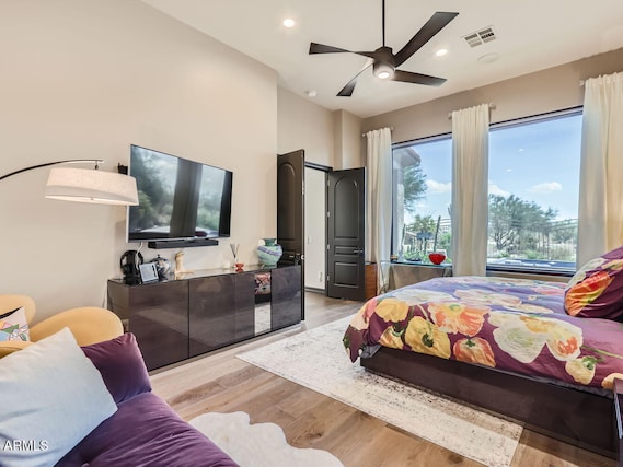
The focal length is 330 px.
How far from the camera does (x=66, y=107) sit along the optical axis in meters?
2.76

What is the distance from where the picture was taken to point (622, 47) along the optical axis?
3.81m

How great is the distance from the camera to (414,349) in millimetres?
2398

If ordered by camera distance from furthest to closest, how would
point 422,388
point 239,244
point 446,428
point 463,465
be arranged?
point 239,244 → point 422,388 → point 446,428 → point 463,465

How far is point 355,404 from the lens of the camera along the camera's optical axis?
234 centimetres

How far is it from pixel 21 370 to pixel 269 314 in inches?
108

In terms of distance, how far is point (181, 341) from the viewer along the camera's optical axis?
3.03 meters

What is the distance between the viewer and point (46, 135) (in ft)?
8.73

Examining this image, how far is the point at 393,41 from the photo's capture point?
378cm

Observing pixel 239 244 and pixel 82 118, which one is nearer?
pixel 82 118

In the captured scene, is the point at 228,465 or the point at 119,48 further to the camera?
the point at 119,48

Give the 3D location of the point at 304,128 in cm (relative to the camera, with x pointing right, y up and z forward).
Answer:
(-11, 174, 544)

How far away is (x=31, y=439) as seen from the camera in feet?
3.61

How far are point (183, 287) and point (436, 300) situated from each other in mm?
2207

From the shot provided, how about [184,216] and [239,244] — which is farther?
[239,244]

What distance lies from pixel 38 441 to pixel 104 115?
2.71 m

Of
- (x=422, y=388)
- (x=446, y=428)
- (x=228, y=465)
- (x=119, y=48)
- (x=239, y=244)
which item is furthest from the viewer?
(x=239, y=244)

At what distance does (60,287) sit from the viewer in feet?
8.95

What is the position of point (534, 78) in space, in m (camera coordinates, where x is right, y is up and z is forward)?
(3.07, 2.14, 4.44)

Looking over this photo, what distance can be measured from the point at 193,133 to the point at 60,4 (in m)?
1.41

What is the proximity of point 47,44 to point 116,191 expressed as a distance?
150 centimetres

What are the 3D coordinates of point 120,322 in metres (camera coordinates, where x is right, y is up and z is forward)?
(-1.42, -0.66, 2.49)

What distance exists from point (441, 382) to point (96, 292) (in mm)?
2941
